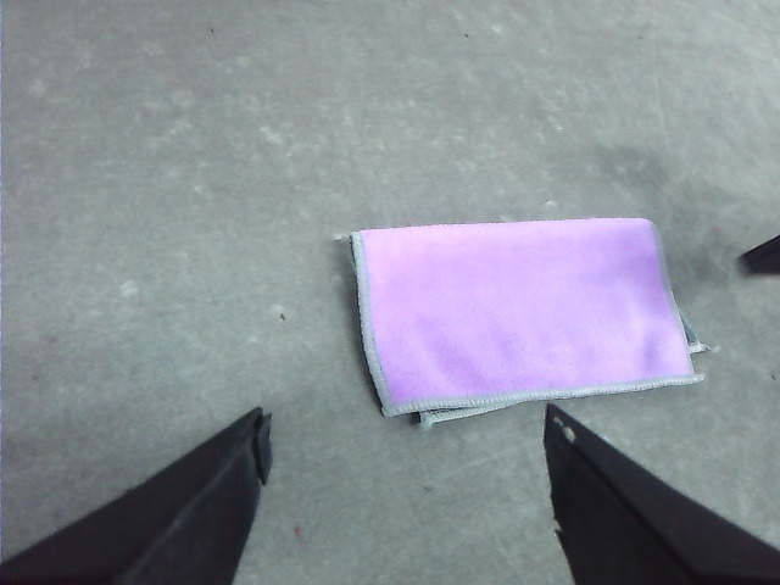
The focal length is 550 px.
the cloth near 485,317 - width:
4.8in
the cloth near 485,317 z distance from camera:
13.5in
